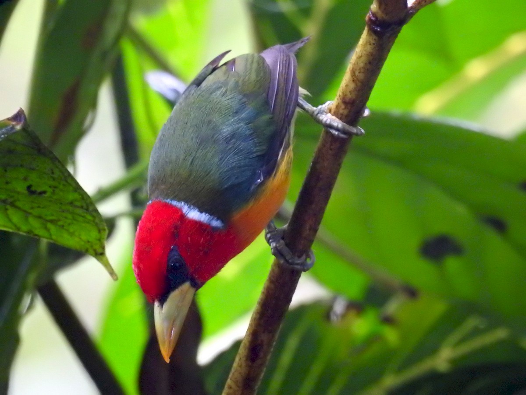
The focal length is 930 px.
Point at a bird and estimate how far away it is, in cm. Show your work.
Location: (216, 177)
Edge pixels: (161, 353), (274, 45)
Size in pixels = sqrt((274 - 161)^2 + (353 - 45)^2) = 328 px
True size: about 10.5 cm
Distance = focal length * true size / size in pixels = 930 * 10.5 / 328 = 29.8 cm
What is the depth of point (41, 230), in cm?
22.6
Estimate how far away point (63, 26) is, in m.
0.28
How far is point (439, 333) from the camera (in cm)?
33.9
